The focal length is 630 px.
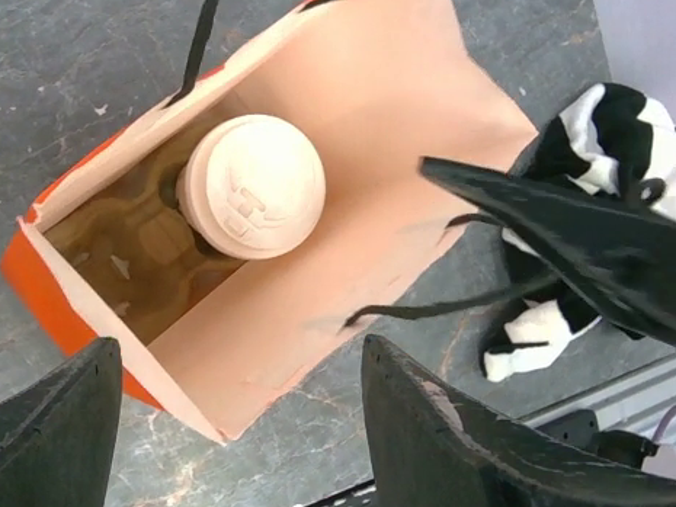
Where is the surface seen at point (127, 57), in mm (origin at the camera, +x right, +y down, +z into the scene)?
(-168, -156, 485)

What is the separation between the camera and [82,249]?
0.430 meters

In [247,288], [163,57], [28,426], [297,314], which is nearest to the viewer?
[28,426]

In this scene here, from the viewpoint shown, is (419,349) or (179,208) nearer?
(179,208)

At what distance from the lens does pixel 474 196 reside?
0.602 ft

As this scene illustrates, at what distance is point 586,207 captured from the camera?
0.514 feet

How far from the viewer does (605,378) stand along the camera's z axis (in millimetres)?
722

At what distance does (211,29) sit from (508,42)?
34.0 centimetres

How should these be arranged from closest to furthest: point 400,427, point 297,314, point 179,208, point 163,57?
1. point 400,427
2. point 297,314
3. point 179,208
4. point 163,57

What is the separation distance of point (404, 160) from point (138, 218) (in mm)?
193

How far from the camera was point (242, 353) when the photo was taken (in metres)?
0.301

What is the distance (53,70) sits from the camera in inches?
17.85

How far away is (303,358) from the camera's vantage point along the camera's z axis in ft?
0.834

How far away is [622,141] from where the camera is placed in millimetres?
688

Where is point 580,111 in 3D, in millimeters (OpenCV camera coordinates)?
(254, -151, 714)

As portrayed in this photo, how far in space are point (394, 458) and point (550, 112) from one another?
677mm

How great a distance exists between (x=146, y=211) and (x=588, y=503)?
1.369ft

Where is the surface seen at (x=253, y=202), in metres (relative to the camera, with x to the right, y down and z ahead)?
(-0.052, -0.030, 0.376)

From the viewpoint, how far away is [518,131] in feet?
1.043

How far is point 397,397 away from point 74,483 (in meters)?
0.058

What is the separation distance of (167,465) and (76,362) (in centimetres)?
37.9

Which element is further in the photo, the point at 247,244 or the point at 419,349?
the point at 419,349

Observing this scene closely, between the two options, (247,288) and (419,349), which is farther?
(419,349)
